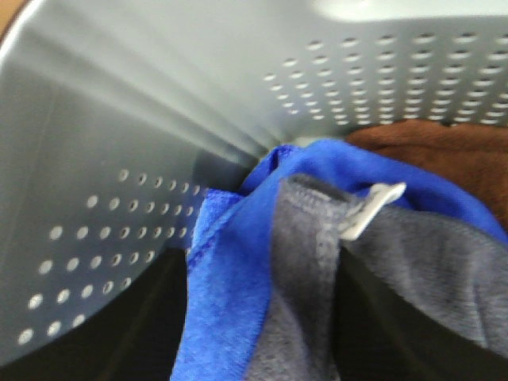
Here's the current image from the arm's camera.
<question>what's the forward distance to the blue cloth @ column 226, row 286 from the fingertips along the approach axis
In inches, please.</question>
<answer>About 0.7 in, forward only.</answer>
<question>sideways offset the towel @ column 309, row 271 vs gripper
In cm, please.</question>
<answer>For the towel @ column 309, row 271: 1.8 cm to the right.</answer>
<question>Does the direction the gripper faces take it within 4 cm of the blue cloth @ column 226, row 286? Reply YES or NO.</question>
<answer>YES.</answer>
